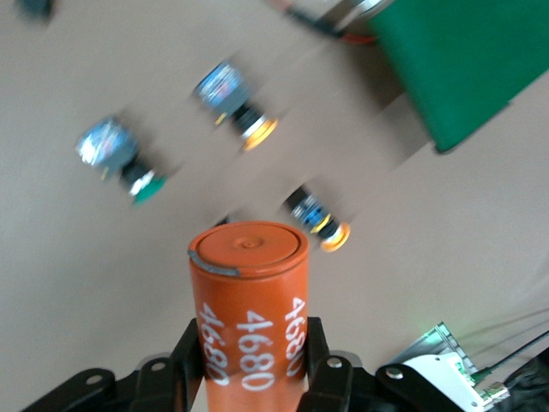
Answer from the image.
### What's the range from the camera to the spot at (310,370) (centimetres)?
The spot at (310,370) sits about 12.2 cm away.

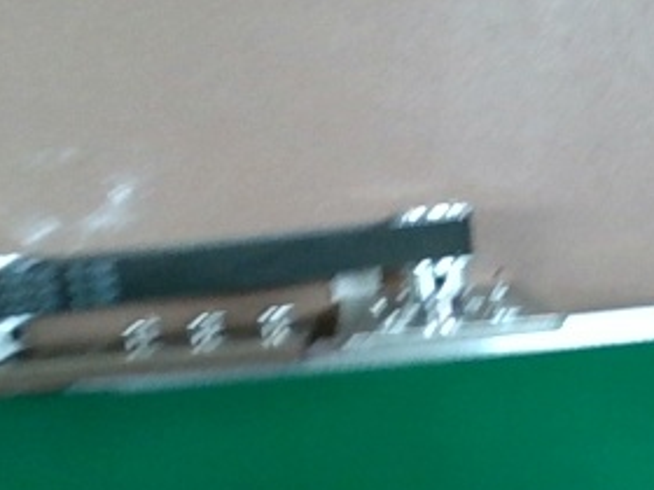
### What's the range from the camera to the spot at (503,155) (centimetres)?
The spot at (503,155) sits about 25.5 cm away.

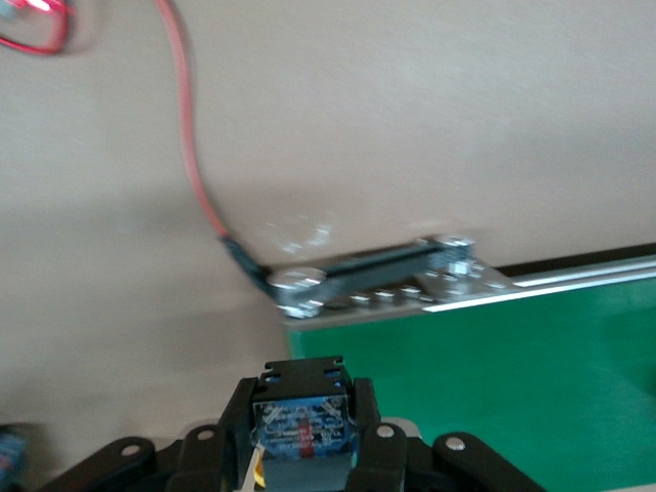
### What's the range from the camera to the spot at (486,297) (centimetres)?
The spot at (486,297) sits about 22.2 cm away.

